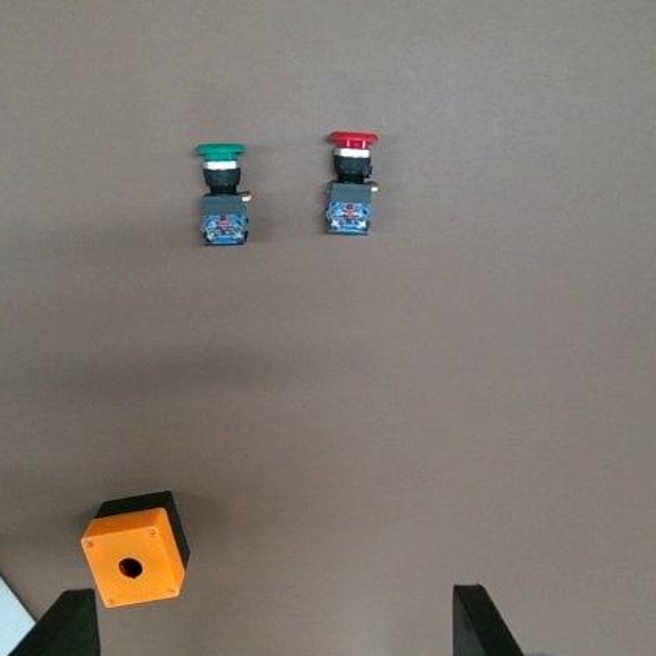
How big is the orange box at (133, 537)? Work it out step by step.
Actual size: about 9.8 cm
Opposite edges: (126, 499), (145, 602)
Apparent size = sqrt((145 - 126)^2 + (602 - 499)^2) = 105 px
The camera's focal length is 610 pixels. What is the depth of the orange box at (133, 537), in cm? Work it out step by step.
Depth = focal length * actual size / apparent size = 610 * 9.8 / 105 = 56.9 cm
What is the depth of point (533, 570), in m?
0.633
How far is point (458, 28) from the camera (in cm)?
46.5
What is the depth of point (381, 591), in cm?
64.0
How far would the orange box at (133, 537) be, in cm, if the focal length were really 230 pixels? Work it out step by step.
Depth = focal length * actual size / apparent size = 230 * 9.8 / 105 = 21.5 cm
